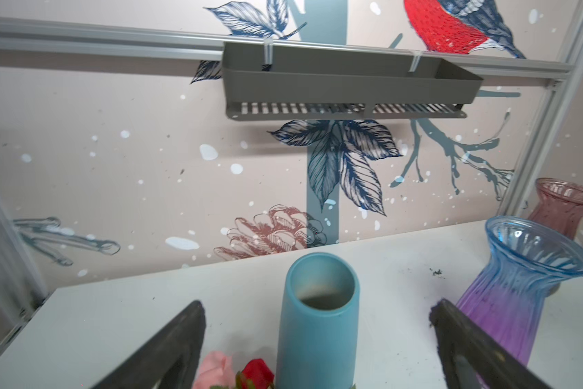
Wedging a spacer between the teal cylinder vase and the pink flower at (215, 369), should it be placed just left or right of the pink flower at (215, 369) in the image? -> Right
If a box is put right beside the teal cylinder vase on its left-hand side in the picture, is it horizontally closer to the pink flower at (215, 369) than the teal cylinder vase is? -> Yes
